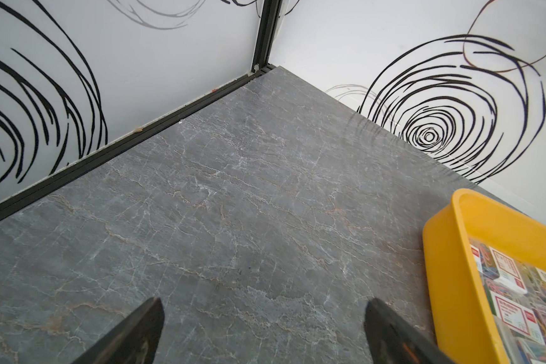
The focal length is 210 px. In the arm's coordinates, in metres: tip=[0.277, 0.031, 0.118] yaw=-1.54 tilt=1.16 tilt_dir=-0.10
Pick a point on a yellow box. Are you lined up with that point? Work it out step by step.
Yellow box: at (468, 339)
Going straight down, the gripper lands at: (226, 333)
Error right in the image ≈ 0.207 m
Error up in the image ≈ -0.005 m
Image right, in the arm's axes = (cos(yaw), sin(yaw)) = (cos(-1.54), sin(-1.54)) = (0.031, -1.000)
Image up, in the arm's axes = (-sin(yaw), cos(yaw)) = (1.000, 0.031)
Move = error right * image right + error up * image up = 0.207 * (0.031, -1.000) + (-0.005) * (1.000, 0.031) = (0.001, -0.207) m
New position = tip + move = (0.277, 0.031) + (0.001, -0.207) = (0.278, -0.176) m
Length of the move = sqrt(0.001^2 + (-0.207)^2) = 0.207 m
Lined up (within 0.02 m)? 0.207 >= 0.02, so no
